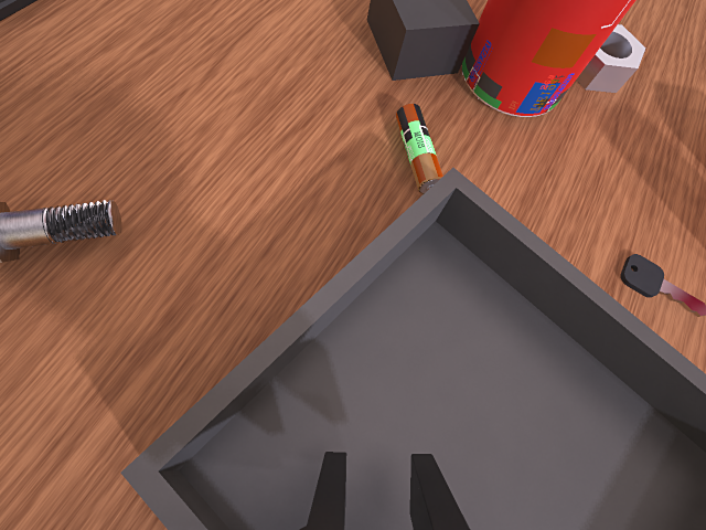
i need the depth for the key at column 655, row 284

233 mm

i need the depth for the block at column 421, row 35

245 mm

i need the depth for the battery at column 418, row 147

235 mm

i need the depth for the tray at column 451, row 384

197 mm

i need the depth for the bolt at column 55, row 225

186 mm

i need the depth for the point at column 7, row 252

186 mm

Report the depth value at the nut at column 611, row 69.

276 mm

